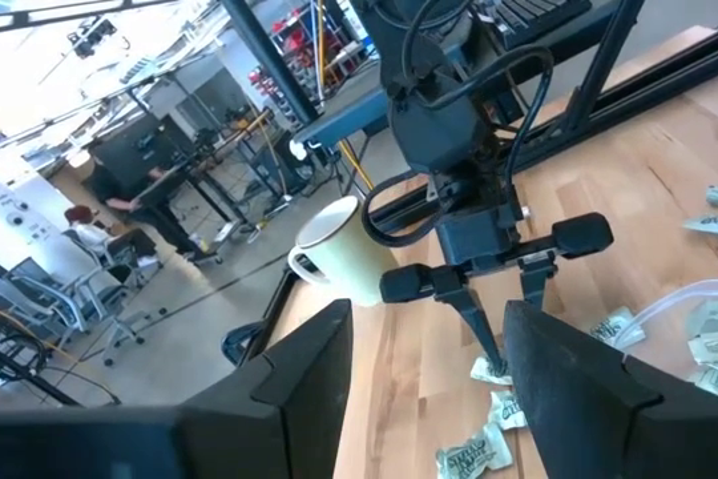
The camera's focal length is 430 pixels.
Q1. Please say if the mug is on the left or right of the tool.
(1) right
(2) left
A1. (2) left

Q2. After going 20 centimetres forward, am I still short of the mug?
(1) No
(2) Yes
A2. (2) Yes

